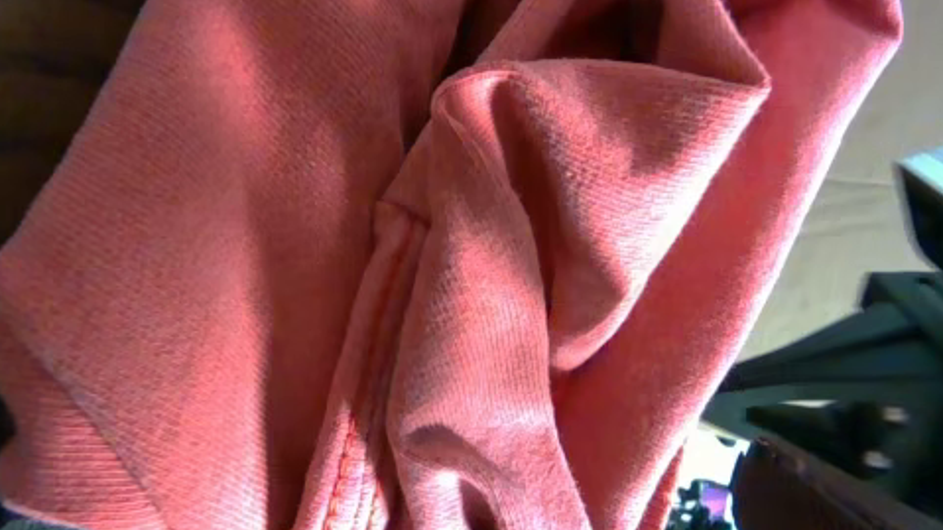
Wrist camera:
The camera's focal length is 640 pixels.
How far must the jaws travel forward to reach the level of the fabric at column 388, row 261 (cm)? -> Estimated 0.7cm.
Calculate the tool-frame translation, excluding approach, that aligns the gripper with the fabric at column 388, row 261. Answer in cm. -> Move the gripper 0.5cm left and 3.2cm up.
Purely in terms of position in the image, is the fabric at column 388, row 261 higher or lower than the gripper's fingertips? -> In the image, the fabric at column 388, row 261 appears higher than the gripper's fingertips.
